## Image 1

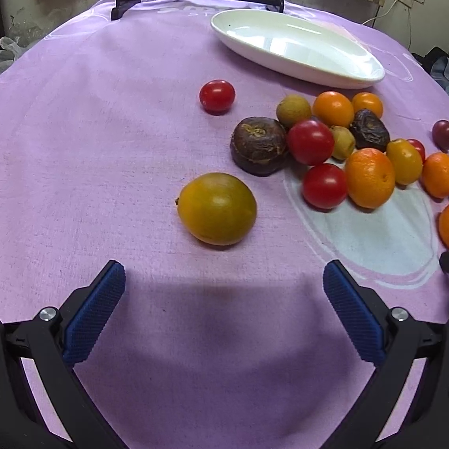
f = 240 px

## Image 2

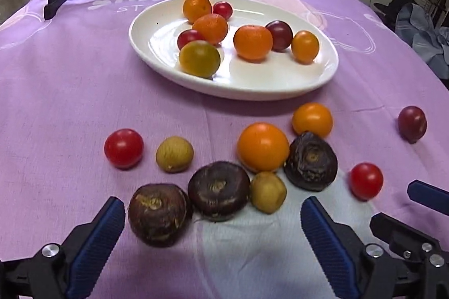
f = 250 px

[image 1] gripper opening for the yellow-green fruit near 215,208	39 mm
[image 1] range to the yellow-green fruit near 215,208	115 mm
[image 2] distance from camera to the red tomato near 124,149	170 mm
